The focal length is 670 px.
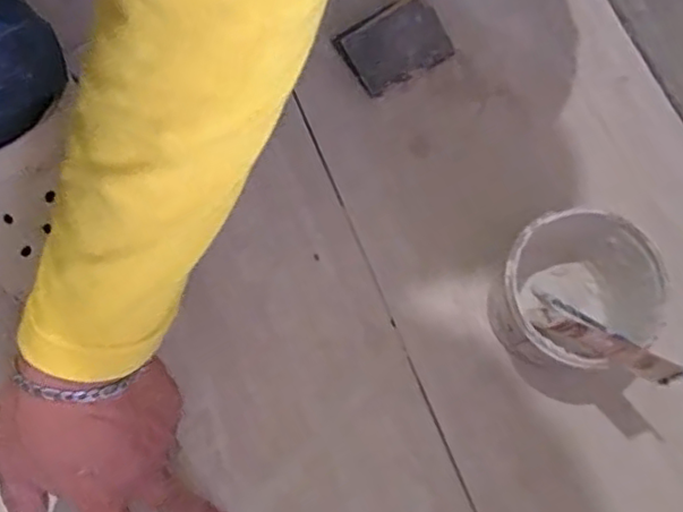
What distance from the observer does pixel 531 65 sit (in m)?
0.541

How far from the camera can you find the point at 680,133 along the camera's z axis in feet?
1.734

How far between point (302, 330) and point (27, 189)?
0.205 m

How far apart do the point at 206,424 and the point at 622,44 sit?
43.3 centimetres

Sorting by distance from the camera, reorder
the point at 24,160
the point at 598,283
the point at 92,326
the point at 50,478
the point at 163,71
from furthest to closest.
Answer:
the point at 598,283, the point at 24,160, the point at 50,478, the point at 92,326, the point at 163,71

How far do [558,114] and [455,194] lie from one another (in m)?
0.104

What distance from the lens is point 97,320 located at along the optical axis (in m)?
0.292

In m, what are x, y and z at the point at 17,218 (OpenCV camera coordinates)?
(-0.214, -0.025, 0.431)

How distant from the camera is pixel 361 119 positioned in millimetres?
522

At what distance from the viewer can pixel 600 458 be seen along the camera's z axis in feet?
1.473

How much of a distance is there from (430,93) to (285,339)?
227 millimetres

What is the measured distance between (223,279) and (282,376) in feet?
0.263

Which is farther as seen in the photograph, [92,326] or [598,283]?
[598,283]

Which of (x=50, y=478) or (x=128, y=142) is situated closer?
(x=128, y=142)

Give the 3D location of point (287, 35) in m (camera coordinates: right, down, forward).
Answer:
(-0.021, -0.083, 0.255)

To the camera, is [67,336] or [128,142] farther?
[67,336]

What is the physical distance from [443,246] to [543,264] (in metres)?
0.070

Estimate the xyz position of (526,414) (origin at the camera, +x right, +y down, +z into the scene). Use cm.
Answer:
(12.3, 10.7, 45.5)

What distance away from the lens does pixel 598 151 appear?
1.706ft

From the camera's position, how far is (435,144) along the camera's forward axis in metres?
0.520

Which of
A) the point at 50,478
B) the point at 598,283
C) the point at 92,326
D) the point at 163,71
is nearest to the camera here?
the point at 163,71

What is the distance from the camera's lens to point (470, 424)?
45.1 cm

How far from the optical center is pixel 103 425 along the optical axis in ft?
1.086
